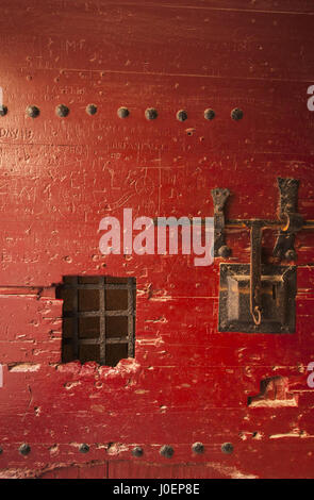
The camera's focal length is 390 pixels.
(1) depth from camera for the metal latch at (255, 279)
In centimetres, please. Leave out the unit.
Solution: 78.1
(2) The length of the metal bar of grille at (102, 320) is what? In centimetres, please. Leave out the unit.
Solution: 19.3
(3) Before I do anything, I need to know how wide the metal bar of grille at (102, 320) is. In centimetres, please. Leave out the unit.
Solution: 1.2
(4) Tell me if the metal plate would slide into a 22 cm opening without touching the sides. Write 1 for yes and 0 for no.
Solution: 1
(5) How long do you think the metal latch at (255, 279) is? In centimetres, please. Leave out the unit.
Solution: 32.2
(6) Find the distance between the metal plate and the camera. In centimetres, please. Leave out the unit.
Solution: 80.9
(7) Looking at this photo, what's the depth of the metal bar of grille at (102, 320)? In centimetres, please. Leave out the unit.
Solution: 86.6
